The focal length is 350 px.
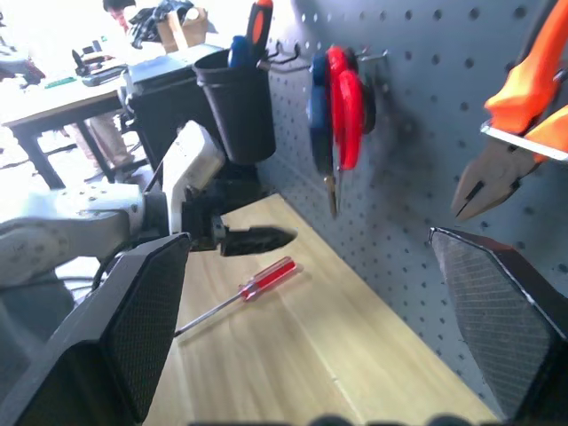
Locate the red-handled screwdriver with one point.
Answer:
[253, 286]

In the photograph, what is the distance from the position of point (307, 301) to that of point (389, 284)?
0.10 meters

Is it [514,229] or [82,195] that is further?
[82,195]

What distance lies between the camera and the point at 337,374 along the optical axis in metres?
0.34

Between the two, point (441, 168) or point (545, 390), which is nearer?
point (545, 390)

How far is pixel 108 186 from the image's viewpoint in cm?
30.1

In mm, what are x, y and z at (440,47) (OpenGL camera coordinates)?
(97, 99, -207)

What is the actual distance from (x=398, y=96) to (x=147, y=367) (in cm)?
24.4

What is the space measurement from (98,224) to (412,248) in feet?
0.87

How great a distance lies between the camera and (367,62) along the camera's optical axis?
271mm

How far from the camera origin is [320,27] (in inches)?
12.29

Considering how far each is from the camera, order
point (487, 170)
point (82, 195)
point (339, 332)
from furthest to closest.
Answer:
1. point (339, 332)
2. point (82, 195)
3. point (487, 170)

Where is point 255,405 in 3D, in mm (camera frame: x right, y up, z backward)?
(-23, -184, -332)

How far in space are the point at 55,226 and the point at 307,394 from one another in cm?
26.3

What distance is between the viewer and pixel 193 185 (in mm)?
290

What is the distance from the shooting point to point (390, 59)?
9.77 inches

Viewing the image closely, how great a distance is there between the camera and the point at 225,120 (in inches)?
16.05

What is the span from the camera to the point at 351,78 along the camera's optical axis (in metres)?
0.23
